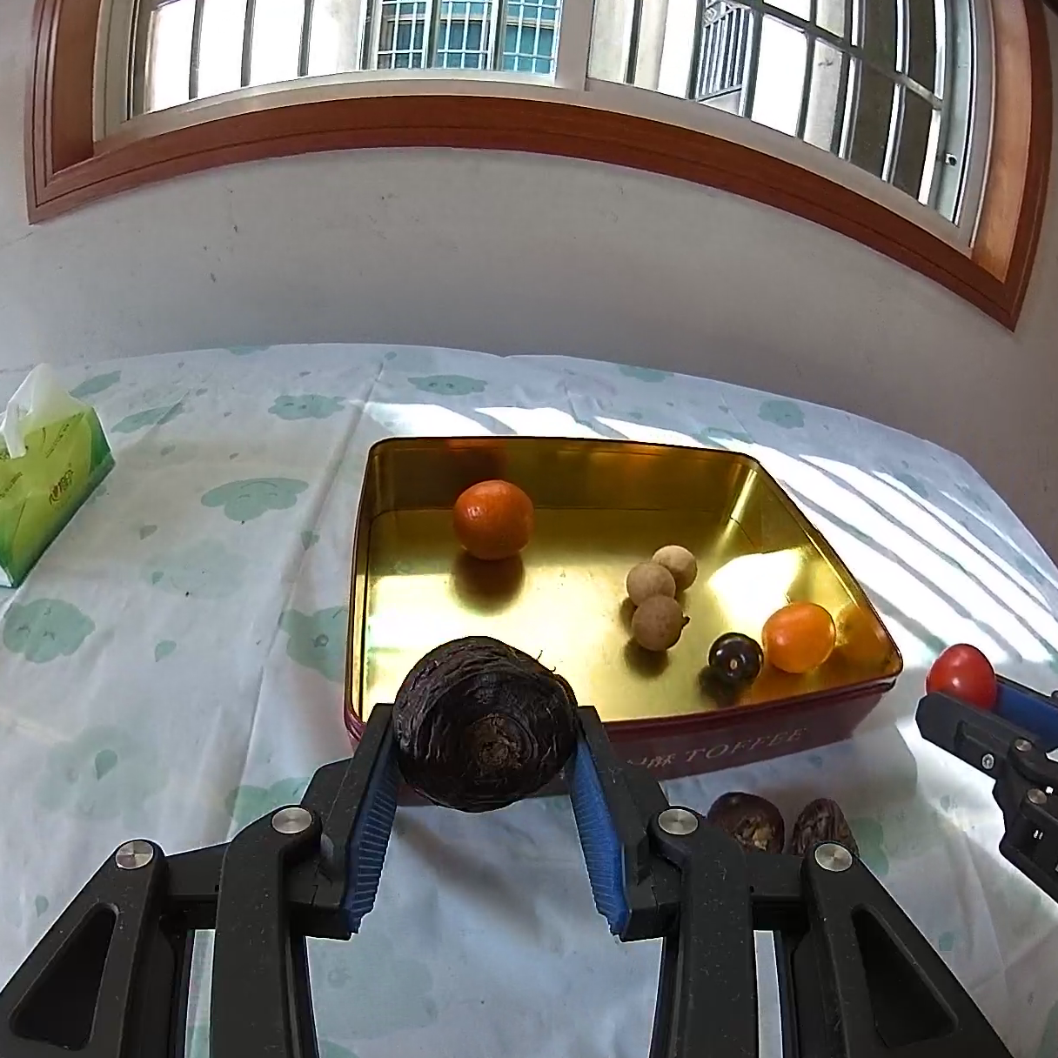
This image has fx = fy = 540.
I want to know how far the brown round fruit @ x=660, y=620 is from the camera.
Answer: It's about 23.3 cm away.
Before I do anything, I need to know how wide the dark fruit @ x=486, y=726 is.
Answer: That'd be about 3.7 cm.
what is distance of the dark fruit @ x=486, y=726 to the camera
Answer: It's 10.2 cm away.
